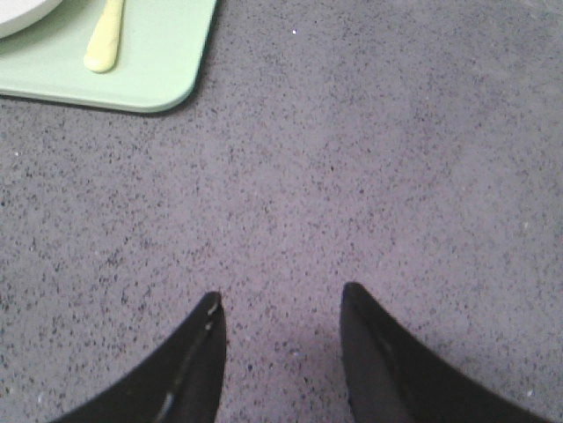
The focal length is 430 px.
### In the camera's picture, would you move the gripper up or down to point at the plate located at 26,17?
Up.

### gripper to the plate located at 26,17: go left or go right?
Left.

### Moving forward 400mm along where it's aimed, does the hand stay short of the plate located at 26,17? Write 1 for yes and 0 for no.
0

